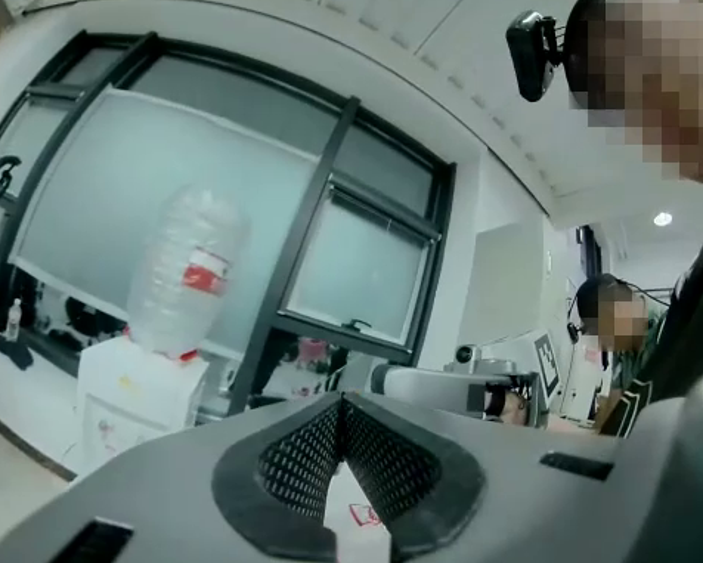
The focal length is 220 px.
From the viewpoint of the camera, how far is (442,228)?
4.965 feet

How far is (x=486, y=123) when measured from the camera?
137.9 centimetres

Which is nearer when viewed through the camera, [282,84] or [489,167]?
[282,84]

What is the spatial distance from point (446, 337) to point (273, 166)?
1.385 meters

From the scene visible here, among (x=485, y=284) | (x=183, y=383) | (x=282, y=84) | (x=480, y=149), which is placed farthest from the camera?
(x=480, y=149)

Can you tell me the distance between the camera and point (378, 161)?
1.532 meters

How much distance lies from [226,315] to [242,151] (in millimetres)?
924

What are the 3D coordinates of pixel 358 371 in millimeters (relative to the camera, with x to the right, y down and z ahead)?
(45, 570, 1350)

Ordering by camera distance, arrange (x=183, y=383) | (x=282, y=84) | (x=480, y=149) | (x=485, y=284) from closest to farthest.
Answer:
(x=183, y=383)
(x=485, y=284)
(x=282, y=84)
(x=480, y=149)

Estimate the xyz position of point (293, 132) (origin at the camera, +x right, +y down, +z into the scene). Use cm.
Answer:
(-36.3, -95.7, 123.6)

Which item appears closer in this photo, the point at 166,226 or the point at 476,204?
the point at 166,226

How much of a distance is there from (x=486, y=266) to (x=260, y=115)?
1.633 m

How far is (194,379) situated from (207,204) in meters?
0.457

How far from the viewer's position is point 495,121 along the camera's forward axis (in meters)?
1.377

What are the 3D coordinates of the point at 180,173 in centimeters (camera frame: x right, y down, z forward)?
(-91.4, -58.7, 94.2)

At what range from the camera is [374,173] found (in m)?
1.509

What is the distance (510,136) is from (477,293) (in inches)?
56.98

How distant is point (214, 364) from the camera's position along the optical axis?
0.998m

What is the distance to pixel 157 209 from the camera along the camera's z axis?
888 millimetres

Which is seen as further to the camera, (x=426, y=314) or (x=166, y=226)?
(x=426, y=314)

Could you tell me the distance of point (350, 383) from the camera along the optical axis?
52.52 inches

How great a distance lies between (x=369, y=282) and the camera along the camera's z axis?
1.331 m

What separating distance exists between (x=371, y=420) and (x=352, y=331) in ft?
3.662
